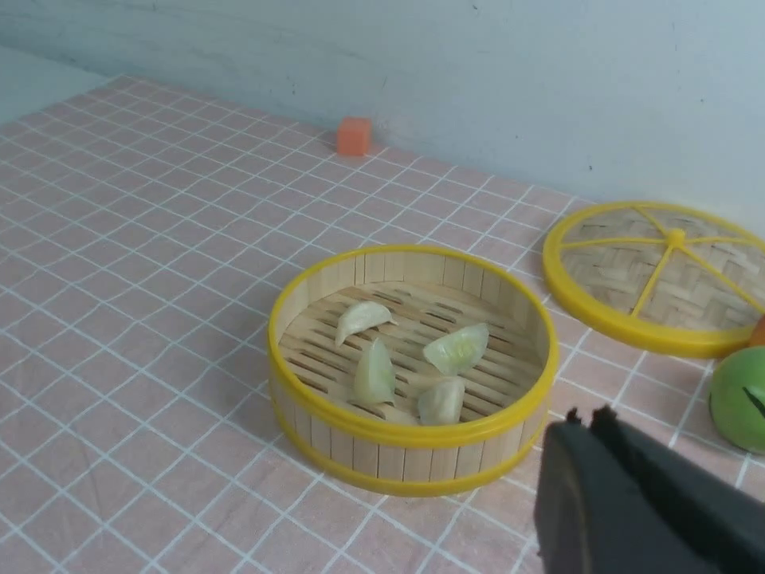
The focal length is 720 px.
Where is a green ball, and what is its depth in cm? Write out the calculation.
Position in the image: (751, 399)
Edge pixels: (752, 347), (752, 452)
Size in pixels = 452 - 347 = 105 px
Real size ≈ 7.4 cm
Distance from the camera = focal length · real size / size in pixels = 720 · 7.4 / 105 = 50.7 cm
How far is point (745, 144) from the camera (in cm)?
67.6
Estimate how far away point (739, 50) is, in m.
0.637
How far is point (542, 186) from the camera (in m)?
0.827
